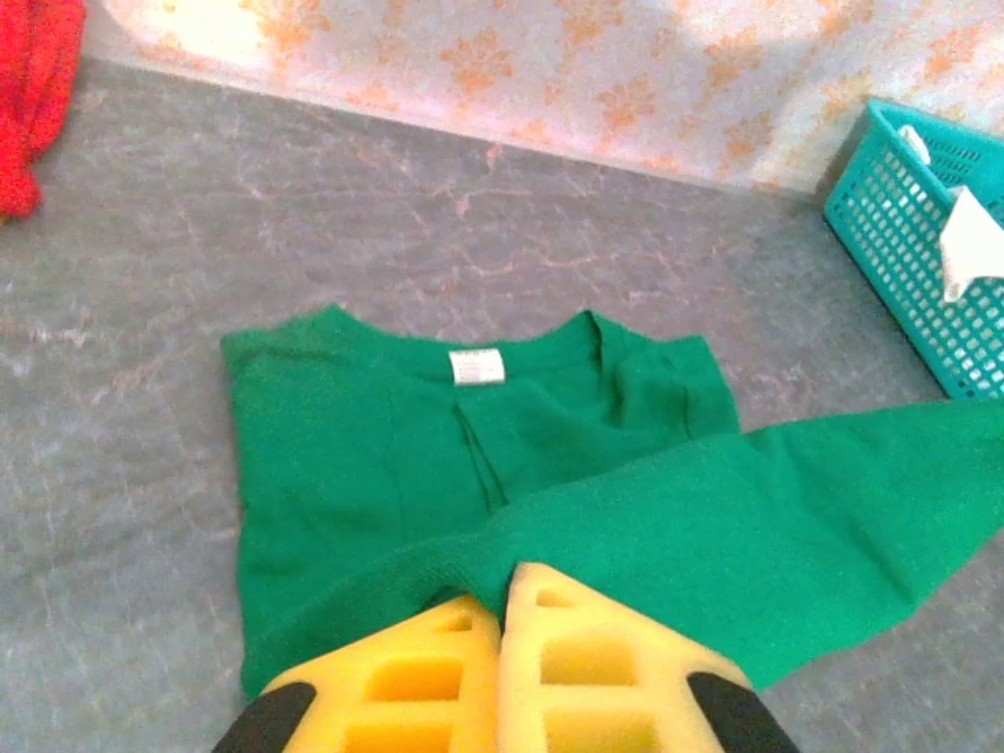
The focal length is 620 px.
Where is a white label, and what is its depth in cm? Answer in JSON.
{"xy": [476, 367], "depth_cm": 34.9}
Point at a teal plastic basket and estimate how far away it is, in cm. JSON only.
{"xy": [887, 210], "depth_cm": 56.3}
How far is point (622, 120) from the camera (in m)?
0.550
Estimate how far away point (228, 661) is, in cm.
23.1
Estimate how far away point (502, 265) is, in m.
0.414
